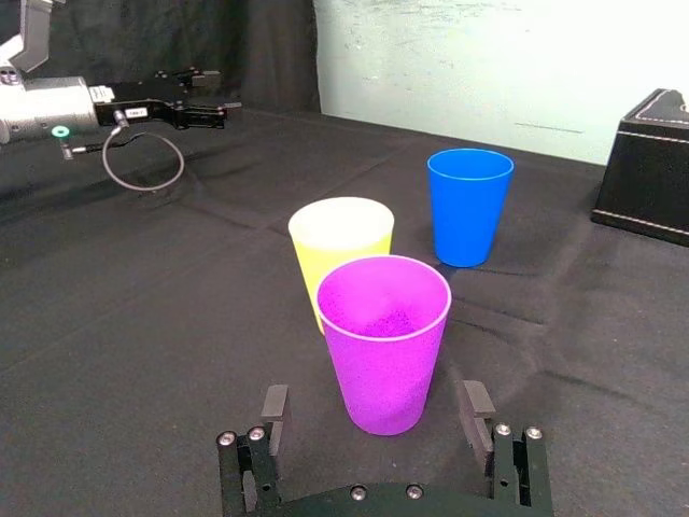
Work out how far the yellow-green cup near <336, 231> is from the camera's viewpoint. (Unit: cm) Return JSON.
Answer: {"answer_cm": 28.7}
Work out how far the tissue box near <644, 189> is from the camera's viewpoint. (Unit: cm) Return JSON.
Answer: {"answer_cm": 35.5}
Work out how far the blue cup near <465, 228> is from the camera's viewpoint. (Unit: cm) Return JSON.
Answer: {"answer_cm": 32.4}
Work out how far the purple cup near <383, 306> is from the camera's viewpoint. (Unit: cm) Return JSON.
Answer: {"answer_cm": 23.8}
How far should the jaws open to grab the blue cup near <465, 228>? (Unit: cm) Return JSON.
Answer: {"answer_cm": 5.1}
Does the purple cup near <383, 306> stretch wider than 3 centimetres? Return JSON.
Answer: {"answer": true}
